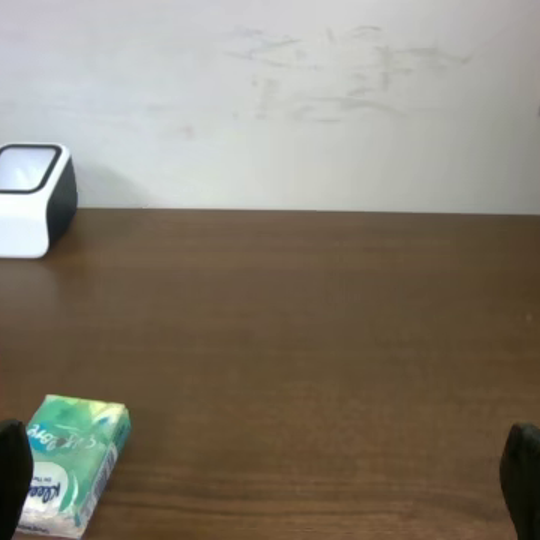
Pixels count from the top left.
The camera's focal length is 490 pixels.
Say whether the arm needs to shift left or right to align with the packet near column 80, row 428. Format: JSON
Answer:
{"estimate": "left"}
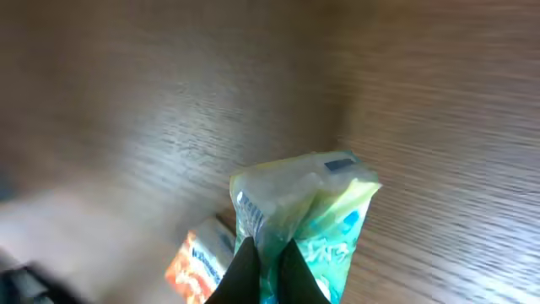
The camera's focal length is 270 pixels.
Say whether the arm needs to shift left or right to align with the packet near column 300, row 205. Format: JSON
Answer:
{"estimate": "right"}
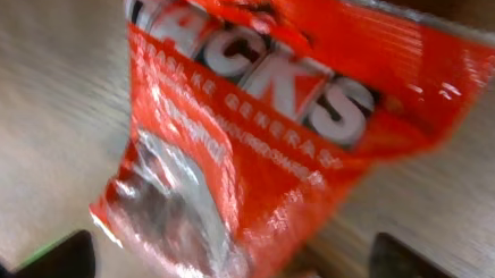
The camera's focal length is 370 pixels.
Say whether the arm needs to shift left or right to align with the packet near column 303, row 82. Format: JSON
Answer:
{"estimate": "right"}
